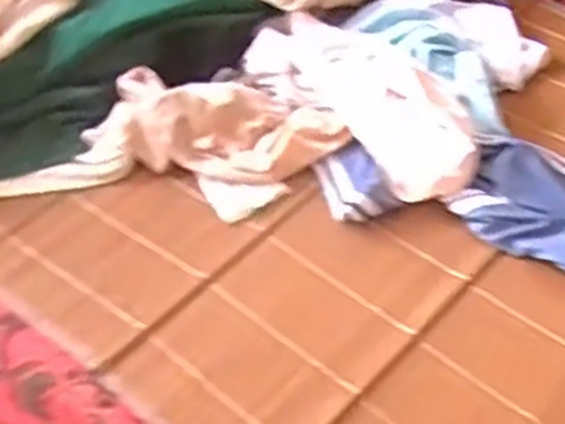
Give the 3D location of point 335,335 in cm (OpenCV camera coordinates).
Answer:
(3.9, 9.0, 62.9)

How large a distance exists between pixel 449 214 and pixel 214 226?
0.194 metres

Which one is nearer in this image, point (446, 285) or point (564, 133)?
point (446, 285)

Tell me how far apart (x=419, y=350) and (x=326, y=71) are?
0.303 m

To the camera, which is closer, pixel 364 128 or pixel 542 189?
pixel 542 189

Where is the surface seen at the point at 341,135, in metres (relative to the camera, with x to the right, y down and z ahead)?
(0.052, -0.068, 0.750)

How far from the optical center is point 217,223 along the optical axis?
2.363 feet

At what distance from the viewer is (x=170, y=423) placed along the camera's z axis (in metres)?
0.591

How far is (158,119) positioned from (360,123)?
0.175 metres

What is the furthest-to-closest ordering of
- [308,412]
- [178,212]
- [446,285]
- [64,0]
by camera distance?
[64,0] → [178,212] → [446,285] → [308,412]

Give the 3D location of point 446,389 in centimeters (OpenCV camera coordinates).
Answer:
(11.4, 12.3, 59.1)

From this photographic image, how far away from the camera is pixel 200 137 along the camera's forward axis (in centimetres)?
74.8

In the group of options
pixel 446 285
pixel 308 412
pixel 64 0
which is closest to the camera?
pixel 308 412

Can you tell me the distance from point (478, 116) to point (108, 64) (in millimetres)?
343

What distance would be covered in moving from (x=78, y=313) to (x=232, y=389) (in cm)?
14.3

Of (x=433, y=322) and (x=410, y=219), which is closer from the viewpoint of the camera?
(x=433, y=322)

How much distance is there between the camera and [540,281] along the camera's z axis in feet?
2.100

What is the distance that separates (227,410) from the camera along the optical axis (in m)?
0.597

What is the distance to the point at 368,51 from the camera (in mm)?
791

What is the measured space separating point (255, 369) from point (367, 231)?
153 mm

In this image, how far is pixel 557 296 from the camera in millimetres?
629

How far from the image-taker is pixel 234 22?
0.836m

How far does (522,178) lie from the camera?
2.243 feet
